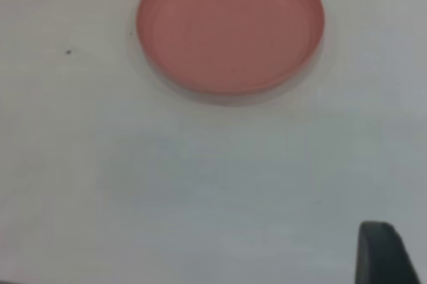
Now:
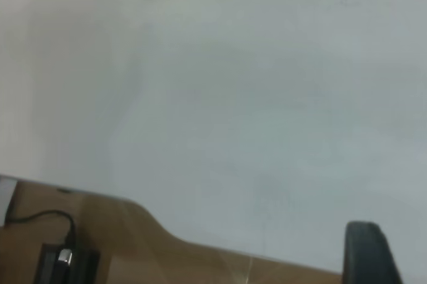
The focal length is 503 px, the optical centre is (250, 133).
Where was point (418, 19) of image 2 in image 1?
[333, 109]
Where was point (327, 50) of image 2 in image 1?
[253, 135]
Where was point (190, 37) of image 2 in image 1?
[122, 124]
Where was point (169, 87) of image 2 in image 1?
[99, 171]
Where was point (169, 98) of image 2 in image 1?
[99, 182]
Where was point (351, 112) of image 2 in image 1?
[277, 192]
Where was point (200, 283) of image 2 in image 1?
out of view
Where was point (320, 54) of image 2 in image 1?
[246, 139]
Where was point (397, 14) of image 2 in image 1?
[315, 105]
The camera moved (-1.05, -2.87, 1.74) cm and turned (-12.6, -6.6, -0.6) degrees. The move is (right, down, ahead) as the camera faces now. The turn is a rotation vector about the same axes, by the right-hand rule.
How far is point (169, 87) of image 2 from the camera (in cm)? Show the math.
Match in image 1: (99, 171)
Lens distortion: small
Without the rotation = (99, 171) rotated by (12.6, 6.6, 0.6) degrees = (160, 59)
Parallax in y = 59 - 87 = -28 px
Pixels from centre = 59 - 133 = -74 px
Depth = (focal length * move down - pixels from centre * move ahead) / parallax = (503 * (-2.87) - (-74) * 1.74) / (-28) = (-1443.61 - (-128.76)) / (-28) = -1314.85 / (-28) = 47.0 cm
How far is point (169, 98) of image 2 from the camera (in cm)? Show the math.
Match in image 1: (99, 182)
Lens distortion: small
Without the rotation = (99, 182) rotated by (12.6, 6.6, 0.6) degrees = (160, 70)
Parallax in y = 70 - 98 = -28 px
Pixels from centre = 70 - 133 = -63 px
Depth = (focal length * move down - pixels from centre * move ahead) / parallax = (503 * (-2.87) - (-63) * 1.74) / (-28) = (-1443.61 - (-109.62)) / (-28) = -1333.99 / (-28) = 47.6 cm
